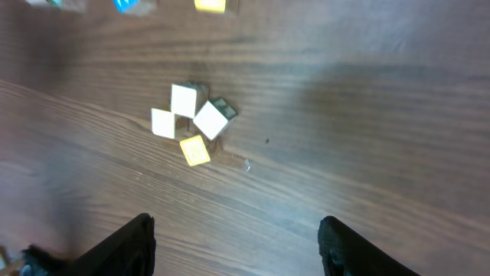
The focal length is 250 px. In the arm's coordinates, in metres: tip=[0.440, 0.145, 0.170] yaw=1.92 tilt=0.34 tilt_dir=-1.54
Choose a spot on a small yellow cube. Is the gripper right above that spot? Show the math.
Small yellow cube: pixel (193, 146)
Where the gripper would land: (299, 119)
Offset right in the picture ≈ -0.109 m
Offset up in the picture ≈ -0.033 m
Picture right, in the arm's axes = (cos(yaw), sin(yaw)) = (cos(1.92), sin(1.92)) = (-0.342, 0.940)
Picture up, in the arm's axes = (-sin(yaw), cos(yaw)) = (-0.940, -0.342)
Move = offset right * picture right + offset up * picture up = -0.109 * (-0.342, 0.940) + (-0.033) * (-0.940, -0.342) = (0.068, -0.091) m
Goal = tip + move = (0.440, 0.145) + (0.068, -0.091) = (0.508, 0.054) m
Distance to move = sqrt(0.068^2 + (-0.091)^2) = 0.114 m
Lined up (within 0.02 m)? 0.114 >= 0.02, so no
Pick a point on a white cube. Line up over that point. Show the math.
White cube: pixel (217, 115)
Where the gripper would land: (299, 119)
Offset right in the picture ≈ -0.078 m
Offset up in the picture ≈ 0.004 m
Picture right, in the arm's axes = (cos(yaw), sin(yaw)) = (cos(1.92), sin(1.92)) = (-0.342, 0.940)
Picture up, in the arm's axes = (-sin(yaw), cos(yaw)) = (-0.940, -0.342)
Move = offset right * picture right + offset up * picture up = -0.078 * (-0.342, 0.940) + 0.004 * (-0.940, -0.342) = (0.023, -0.075) m
Goal = tip + move = (0.440, 0.145) + (0.023, -0.075) = (0.463, 0.070) m
Distance to move = sqrt(0.023^2 + (-0.075)^2) = 0.078 m
Lined up to begin with (within 0.02 m)? 0.078 >= 0.02, so no
